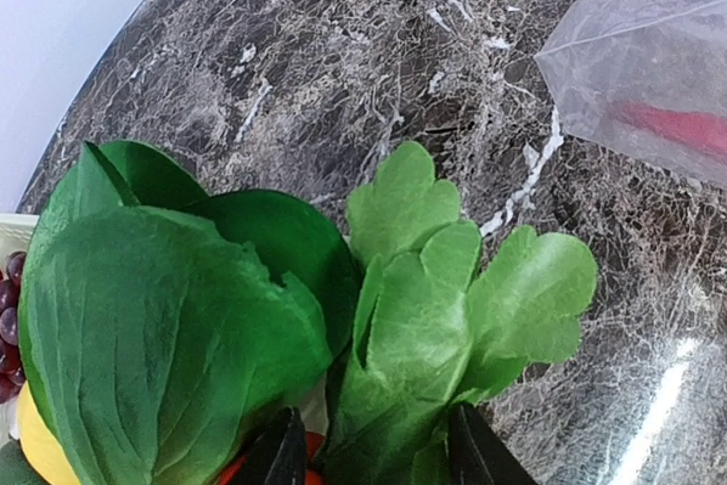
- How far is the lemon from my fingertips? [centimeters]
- The lemon lies roughly 17.6 centimetres from the fingertips.
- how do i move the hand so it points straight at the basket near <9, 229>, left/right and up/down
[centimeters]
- The alignment correction needed for the basket near <9, 229> in the end effector's frame is 20.8 centimetres left and 0.2 centimetres up.
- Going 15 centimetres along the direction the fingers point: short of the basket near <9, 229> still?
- no
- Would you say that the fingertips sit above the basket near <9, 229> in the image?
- No.
